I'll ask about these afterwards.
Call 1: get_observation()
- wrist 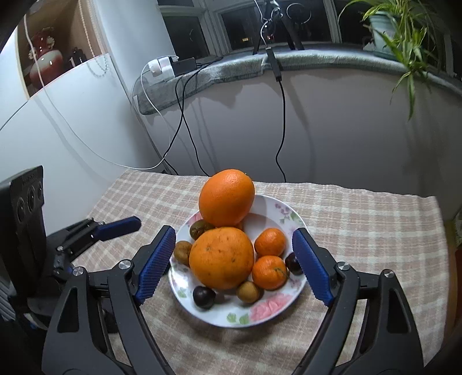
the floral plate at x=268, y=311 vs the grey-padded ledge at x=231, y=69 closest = floral plate
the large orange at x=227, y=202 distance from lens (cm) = 19
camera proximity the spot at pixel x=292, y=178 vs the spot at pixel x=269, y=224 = spot at pixel x=269, y=224
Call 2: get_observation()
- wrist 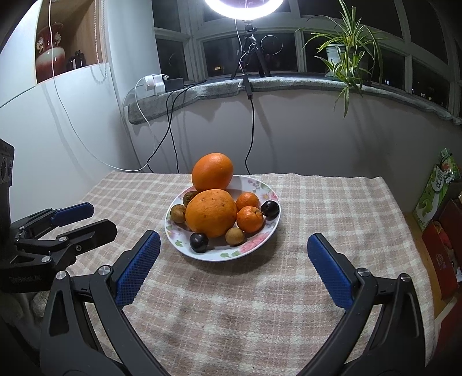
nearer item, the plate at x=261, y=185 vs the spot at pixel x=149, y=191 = plate at x=261, y=185
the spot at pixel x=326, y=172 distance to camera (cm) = 49
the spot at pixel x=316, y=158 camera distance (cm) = 47
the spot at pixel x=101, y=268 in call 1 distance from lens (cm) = 24
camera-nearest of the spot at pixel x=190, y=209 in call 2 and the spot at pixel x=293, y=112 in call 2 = spot at pixel x=190, y=209 in call 2
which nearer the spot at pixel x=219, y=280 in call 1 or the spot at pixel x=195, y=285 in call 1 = spot at pixel x=219, y=280 in call 1
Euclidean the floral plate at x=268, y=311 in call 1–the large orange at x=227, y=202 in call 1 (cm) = 12
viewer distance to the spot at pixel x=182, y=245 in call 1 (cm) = 20
